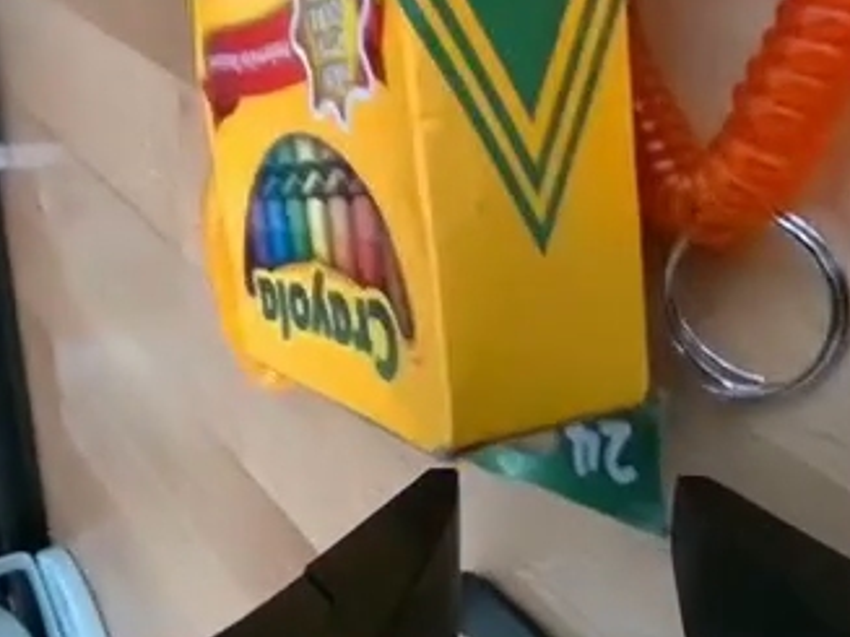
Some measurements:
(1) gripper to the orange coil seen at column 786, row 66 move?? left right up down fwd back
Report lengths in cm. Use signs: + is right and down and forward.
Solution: (2.0, -5.4, -1.0)
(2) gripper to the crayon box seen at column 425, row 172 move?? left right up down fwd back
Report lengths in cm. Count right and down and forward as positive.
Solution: (-1.6, -4.4, -1.0)
